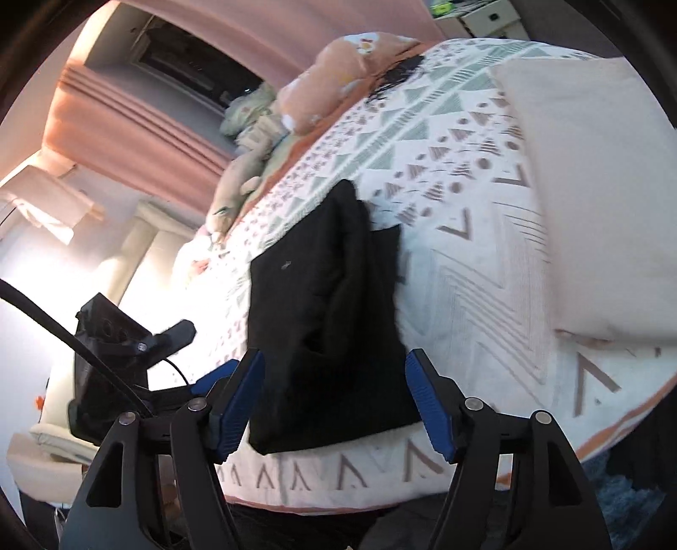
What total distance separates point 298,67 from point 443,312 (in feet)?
5.161

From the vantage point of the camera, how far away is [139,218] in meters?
1.534

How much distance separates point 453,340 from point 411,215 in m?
0.160

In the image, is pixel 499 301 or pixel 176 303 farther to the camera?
pixel 176 303

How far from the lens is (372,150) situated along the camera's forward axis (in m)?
0.460

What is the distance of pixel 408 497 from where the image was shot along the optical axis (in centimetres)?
15.6

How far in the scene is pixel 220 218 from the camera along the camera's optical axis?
1211mm

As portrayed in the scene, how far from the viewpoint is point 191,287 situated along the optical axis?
109.7 centimetres

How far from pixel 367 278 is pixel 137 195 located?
207.2 cm

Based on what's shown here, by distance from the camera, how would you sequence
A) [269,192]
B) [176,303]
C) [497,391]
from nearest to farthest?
[497,391]
[269,192]
[176,303]

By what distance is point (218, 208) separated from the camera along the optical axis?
1208mm

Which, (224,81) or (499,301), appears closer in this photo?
(499,301)

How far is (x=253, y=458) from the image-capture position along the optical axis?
310 millimetres

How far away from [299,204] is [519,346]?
0.556 meters

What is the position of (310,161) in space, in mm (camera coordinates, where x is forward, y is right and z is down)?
(704, -67, -367)

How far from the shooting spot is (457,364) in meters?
0.185

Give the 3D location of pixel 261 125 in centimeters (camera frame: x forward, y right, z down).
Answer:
(140.5, -45.5, -102.4)

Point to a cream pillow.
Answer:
(593, 203)
